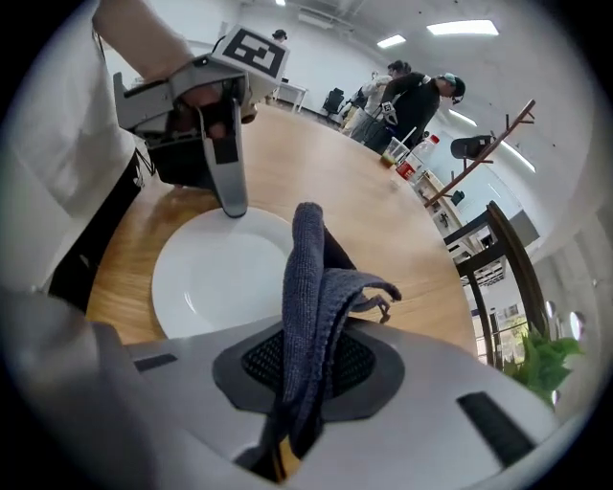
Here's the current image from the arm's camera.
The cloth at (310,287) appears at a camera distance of 8.0 cm.
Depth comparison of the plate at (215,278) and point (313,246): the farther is the plate at (215,278).
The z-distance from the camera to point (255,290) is 12.2 cm.
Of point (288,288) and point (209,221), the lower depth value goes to point (288,288).
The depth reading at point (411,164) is 40.6 cm.
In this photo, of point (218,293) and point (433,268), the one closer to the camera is point (218,293).
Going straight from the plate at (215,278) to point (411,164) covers 60.7 cm.
